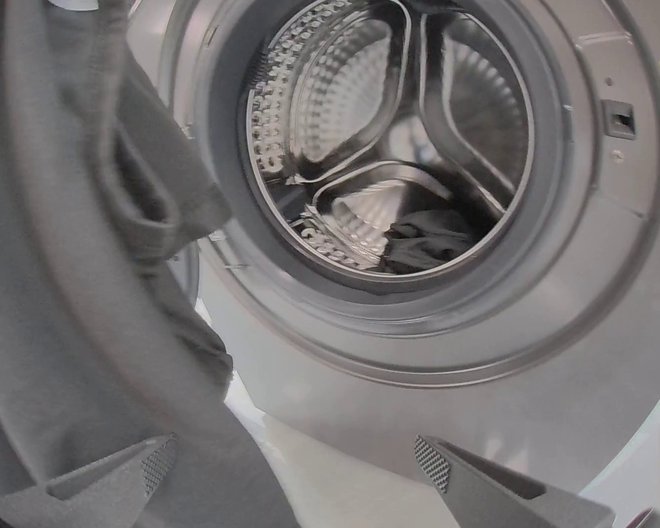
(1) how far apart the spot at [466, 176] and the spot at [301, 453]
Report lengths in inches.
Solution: Around 21.9 in, point to point.
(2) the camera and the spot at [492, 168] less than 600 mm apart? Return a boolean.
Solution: true
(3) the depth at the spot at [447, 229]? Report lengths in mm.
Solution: 303 mm from the camera.
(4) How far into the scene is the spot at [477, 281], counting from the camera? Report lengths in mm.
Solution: That's 179 mm.
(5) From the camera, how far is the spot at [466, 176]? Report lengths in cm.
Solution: About 39.6 cm from the camera.
